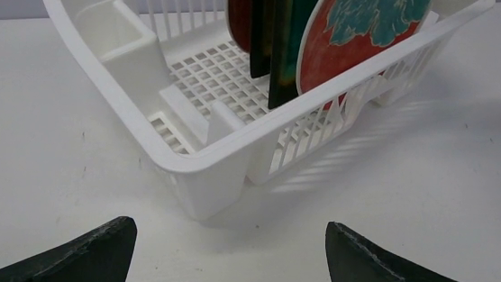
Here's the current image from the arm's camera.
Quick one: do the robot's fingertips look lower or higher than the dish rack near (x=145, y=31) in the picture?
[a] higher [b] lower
b
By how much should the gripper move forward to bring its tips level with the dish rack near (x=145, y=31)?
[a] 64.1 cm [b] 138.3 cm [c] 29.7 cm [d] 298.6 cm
c
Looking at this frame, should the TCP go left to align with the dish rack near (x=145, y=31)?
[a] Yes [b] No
a
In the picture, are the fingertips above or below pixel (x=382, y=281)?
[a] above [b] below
a
